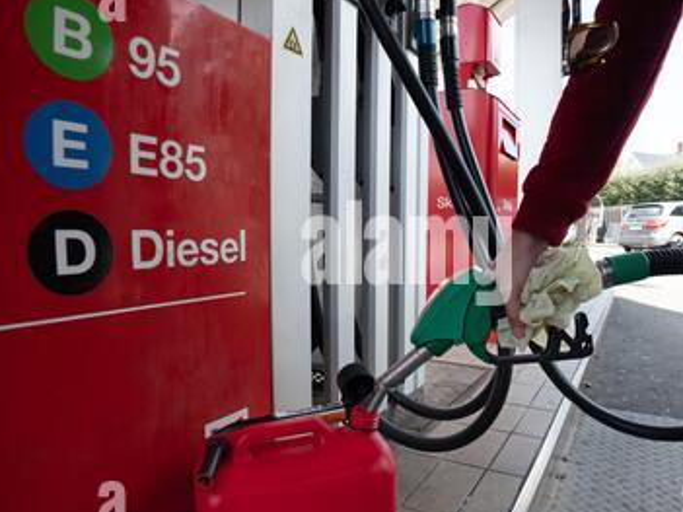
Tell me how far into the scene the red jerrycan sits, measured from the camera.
About 76.1 centimetres

